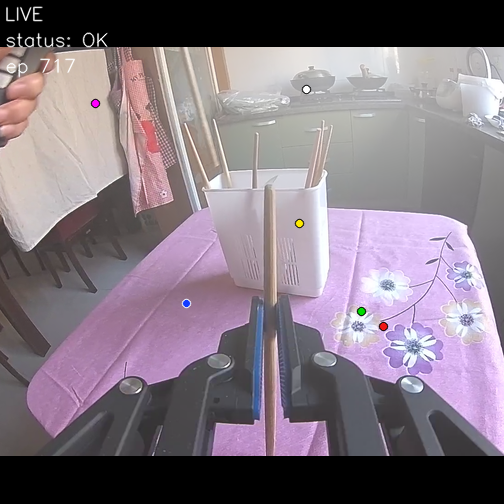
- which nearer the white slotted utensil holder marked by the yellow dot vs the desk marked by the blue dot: The white slotted utensil holder.
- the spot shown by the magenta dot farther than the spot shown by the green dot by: 708 millimeters.
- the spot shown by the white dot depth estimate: 1695 millimeters.
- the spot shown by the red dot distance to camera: 298 millimeters.
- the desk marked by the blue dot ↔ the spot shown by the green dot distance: 245 millimeters.
